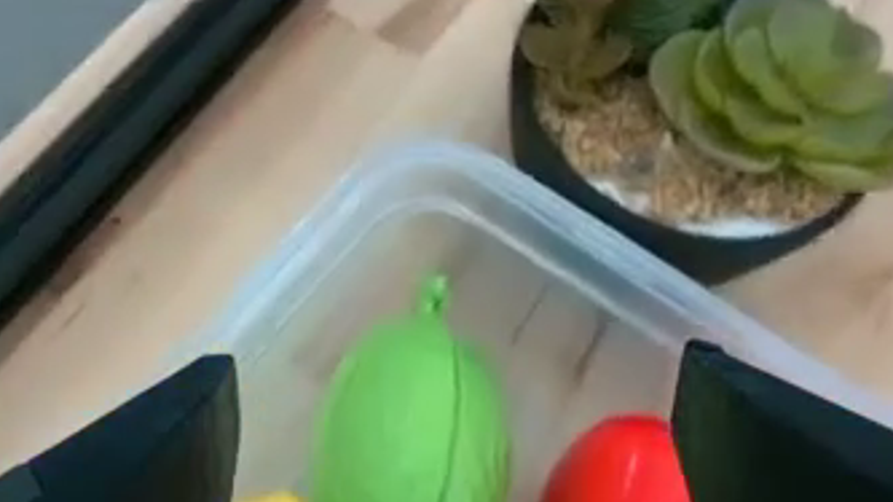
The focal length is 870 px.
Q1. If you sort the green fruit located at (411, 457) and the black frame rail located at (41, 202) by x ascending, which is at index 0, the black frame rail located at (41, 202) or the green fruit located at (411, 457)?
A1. the black frame rail

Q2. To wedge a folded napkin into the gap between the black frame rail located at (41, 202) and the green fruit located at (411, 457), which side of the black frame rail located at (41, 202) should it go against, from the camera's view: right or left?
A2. right

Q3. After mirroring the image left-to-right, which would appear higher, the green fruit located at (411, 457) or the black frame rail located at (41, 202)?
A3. the black frame rail

